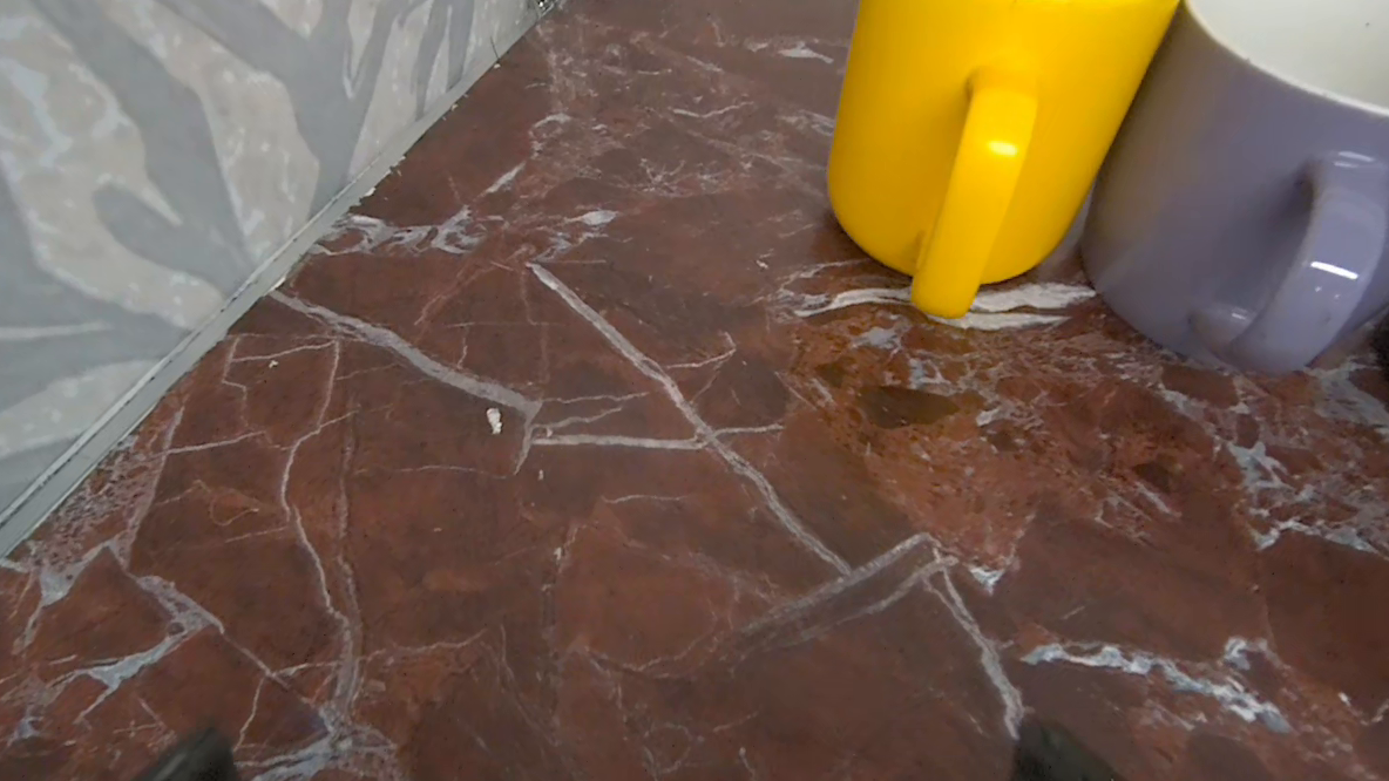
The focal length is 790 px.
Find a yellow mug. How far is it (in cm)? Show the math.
Location: (944, 214)
Edge pixels: (857, 20), (1111, 141)
Size in the image = sqrt((1111 - 857)^2 + (141 - 20)^2) = 281 px
Actual size ≈ 7.6 cm
Distance from the camera = focal length * actual size / size in the image = 790 * 7.6 / 281 = 21.4 cm
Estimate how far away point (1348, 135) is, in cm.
17.9
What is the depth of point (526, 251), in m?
0.28
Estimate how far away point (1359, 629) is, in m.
0.19
